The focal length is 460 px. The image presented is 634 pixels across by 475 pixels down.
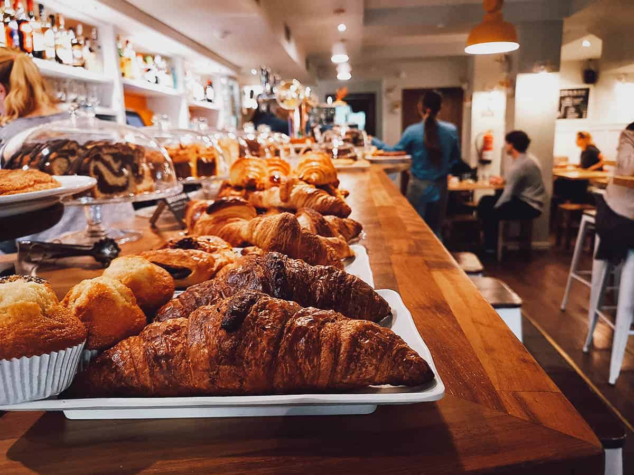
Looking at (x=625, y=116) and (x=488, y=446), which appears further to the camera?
(x=625, y=116)

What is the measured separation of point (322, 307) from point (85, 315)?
32 cm

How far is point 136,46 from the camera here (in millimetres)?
4883

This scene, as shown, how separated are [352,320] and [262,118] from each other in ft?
20.2

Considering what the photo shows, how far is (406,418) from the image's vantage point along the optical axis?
22.5 inches

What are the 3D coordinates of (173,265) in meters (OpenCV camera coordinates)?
(-0.28, 0.06, 0.90)

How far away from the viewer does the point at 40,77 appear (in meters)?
2.44

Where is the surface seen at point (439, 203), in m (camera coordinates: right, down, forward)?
(1.51, -0.42, 5.69)

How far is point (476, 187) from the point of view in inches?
283

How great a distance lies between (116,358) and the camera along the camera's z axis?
569mm

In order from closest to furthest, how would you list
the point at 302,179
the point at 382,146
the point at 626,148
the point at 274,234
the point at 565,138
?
the point at 274,234 → the point at 302,179 → the point at 626,148 → the point at 382,146 → the point at 565,138

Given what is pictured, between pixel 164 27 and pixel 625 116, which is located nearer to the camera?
pixel 164 27

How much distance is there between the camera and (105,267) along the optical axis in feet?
3.93

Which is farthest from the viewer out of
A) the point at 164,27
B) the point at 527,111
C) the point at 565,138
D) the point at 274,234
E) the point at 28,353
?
the point at 565,138

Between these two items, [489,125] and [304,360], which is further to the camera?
[489,125]

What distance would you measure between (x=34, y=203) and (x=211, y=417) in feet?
2.35

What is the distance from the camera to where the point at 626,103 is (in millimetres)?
6375

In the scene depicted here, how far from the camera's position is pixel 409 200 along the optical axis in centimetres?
561

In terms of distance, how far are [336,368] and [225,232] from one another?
2.44ft

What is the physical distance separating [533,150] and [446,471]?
722 cm

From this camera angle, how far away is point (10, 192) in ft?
3.24

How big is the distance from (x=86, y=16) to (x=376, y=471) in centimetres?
423

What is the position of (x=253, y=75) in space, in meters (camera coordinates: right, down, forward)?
(-1.10, -2.81, 7.95)
